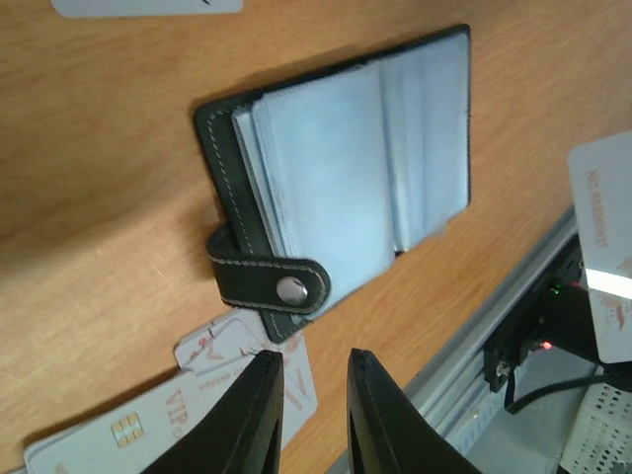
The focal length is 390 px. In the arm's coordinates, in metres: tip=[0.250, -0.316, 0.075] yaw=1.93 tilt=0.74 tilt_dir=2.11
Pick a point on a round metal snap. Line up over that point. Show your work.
Round metal snap: at (290, 288)
Spot straight below the gripper: (216, 295)
Offset right in the image ≈ 0.014 m
Offset up in the image ≈ 0.006 m
Image right, in the arm's axes = (cos(yaw), sin(yaw)) = (cos(1.93), sin(1.93)) = (-0.352, 0.936)
Image up, in the arm's axes = (-sin(yaw), cos(yaw)) = (-0.936, -0.352)
Move = offset right * image right + offset up * image up = 0.014 * (-0.352, 0.936) + 0.006 * (-0.936, -0.352) = (-0.011, 0.011) m
Target = tip + move = (0.250, -0.316) + (-0.011, 0.011) = (0.239, -0.305) m
Length of the move = sqrt((-0.011)^2 + 0.011^2) = 0.016 m
Lined up to begin with (within 0.02 m)? 0.016 < 0.02, so yes
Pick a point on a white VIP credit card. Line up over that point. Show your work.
White VIP credit card: at (599, 165)
Spot straight below the gripper: (216, 295)
Offset right in the image ≈ 0.085 m
Offset up in the image ≈ 0.046 m
Image right, in the arm's axes = (cos(yaw), sin(yaw)) = (cos(1.93), sin(1.93)) = (-0.352, 0.936)
Image up, in the arm's axes = (-sin(yaw), cos(yaw)) = (-0.936, -0.352)
Move = offset right * image right + offset up * image up = 0.085 * (-0.352, 0.936) + 0.046 * (-0.936, -0.352) = (-0.073, 0.063) m
Target = tip + move = (0.250, -0.316) + (-0.073, 0.063) = (0.177, -0.253) m
Length of the move = sqrt((-0.073)^2 + 0.063^2) = 0.096 m
Lined up to begin with (within 0.02 m)? 0.096 >= 0.02, so no
